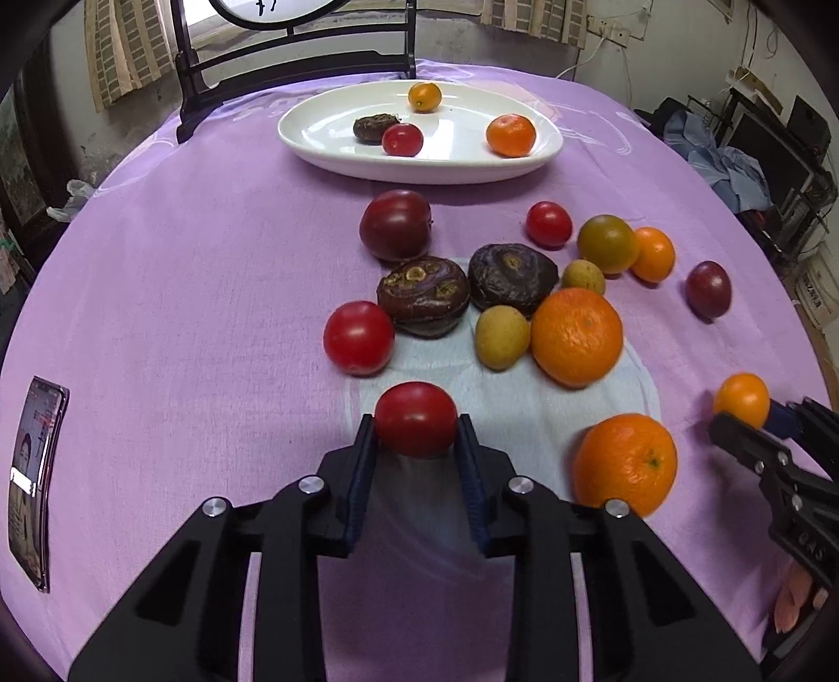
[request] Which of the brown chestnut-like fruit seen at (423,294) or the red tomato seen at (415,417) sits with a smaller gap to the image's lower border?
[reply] the red tomato
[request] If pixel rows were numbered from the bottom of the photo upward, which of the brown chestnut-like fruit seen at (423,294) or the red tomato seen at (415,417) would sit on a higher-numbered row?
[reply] the brown chestnut-like fruit
